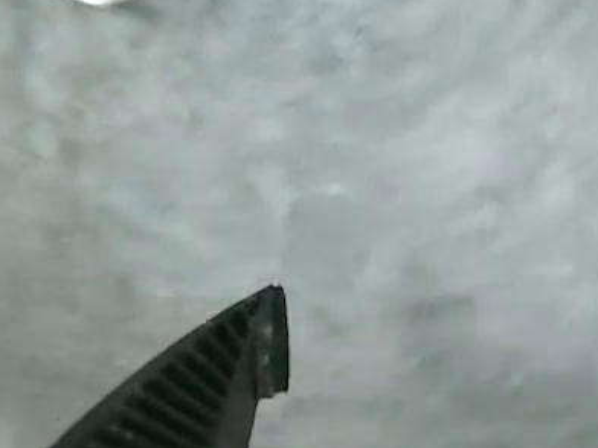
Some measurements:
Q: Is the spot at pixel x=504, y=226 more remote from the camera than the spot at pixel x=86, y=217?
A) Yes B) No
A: B
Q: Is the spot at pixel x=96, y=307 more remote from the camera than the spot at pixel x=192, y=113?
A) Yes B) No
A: A
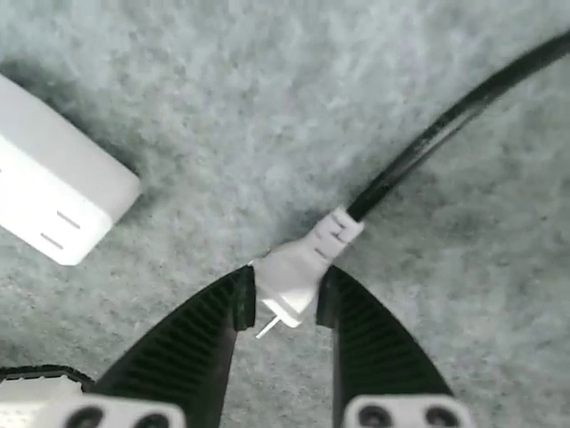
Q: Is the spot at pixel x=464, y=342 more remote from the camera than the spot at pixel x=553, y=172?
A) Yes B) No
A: A
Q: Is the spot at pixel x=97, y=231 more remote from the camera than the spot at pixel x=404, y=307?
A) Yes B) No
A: B
